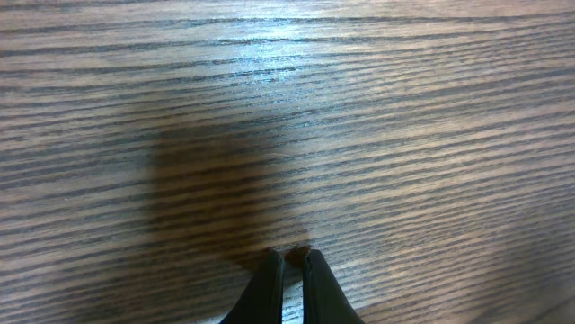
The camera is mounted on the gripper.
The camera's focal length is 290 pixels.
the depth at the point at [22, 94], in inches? The point at [22, 94] sits about 3.0 inches away.
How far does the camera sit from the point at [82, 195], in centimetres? Close to 8.3 centimetres.
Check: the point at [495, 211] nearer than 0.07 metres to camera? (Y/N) N
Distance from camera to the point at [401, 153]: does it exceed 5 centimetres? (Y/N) Y
